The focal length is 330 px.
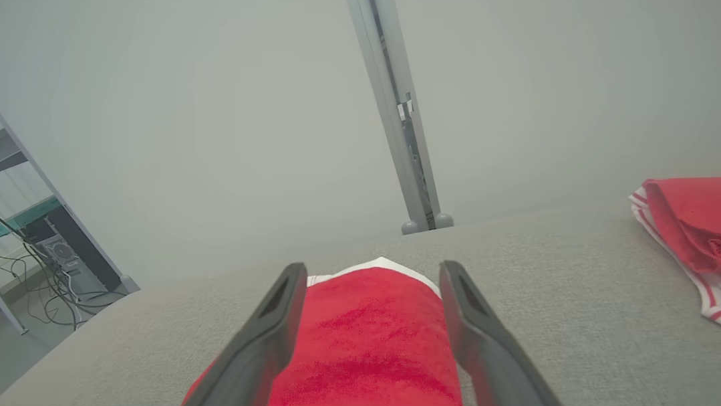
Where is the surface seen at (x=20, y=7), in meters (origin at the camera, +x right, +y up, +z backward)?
(-0.703, 0.405, -0.702)

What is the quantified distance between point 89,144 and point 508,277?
993 millimetres

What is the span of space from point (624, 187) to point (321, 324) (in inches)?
26.37

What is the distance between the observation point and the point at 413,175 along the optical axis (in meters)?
0.707

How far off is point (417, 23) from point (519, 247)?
0.435 m

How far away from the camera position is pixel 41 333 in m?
1.355

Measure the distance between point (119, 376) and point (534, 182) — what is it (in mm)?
720

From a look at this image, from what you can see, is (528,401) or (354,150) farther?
(354,150)

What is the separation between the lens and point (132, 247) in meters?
0.957

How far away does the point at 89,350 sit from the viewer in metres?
0.416

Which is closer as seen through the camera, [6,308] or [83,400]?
[83,400]

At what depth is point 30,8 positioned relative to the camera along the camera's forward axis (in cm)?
69.9

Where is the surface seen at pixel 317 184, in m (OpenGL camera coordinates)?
(-0.098, 0.039, -0.757)

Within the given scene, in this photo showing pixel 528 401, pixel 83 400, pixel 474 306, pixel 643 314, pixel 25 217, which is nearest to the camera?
pixel 528 401

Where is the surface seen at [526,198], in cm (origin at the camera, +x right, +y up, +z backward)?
(33.8, 0.9, -66.8)

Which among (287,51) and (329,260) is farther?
(287,51)

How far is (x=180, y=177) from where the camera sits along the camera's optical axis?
32.48 inches

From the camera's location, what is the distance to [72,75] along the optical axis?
0.757 metres

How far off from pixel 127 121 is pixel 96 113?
0.259ft

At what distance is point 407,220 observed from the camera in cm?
75.0

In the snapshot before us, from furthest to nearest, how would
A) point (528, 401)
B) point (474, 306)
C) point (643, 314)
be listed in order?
1. point (643, 314)
2. point (474, 306)
3. point (528, 401)

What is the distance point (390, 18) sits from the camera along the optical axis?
59.6cm

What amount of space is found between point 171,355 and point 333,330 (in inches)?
9.68
